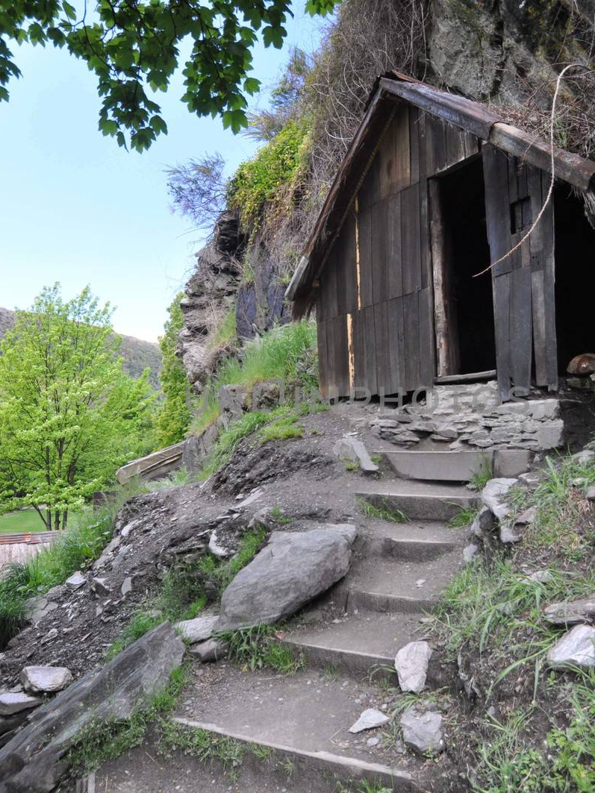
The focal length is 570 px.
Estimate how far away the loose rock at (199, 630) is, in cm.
450.8
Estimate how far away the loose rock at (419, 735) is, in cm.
302.9
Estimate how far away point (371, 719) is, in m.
3.29
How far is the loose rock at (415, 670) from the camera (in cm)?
350.6
